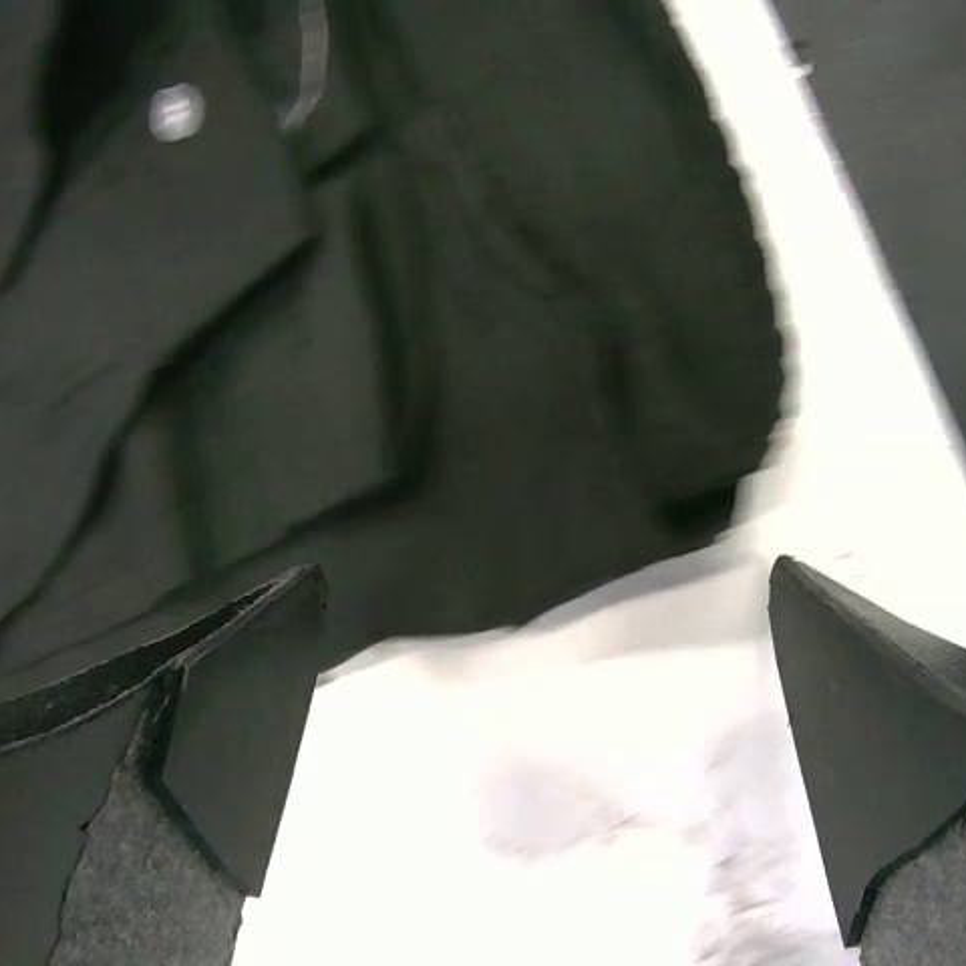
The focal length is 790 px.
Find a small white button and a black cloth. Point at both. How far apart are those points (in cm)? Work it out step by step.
Small white button: at (178, 109), depth ≈ 18.4 cm
Black cloth: at (433, 343), depth ≈ 17.1 cm
Offset in the image plane ≈ 8.5 cm
Depth offset = 18.4 − 17.1 = 1.3 cm
Total distance = √(offset in the image plane² + depth offset²) = √(8.5² + 1.3²) = 8.6 cm
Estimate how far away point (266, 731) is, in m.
0.12
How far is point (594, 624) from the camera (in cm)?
17.2
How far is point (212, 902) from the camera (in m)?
0.10
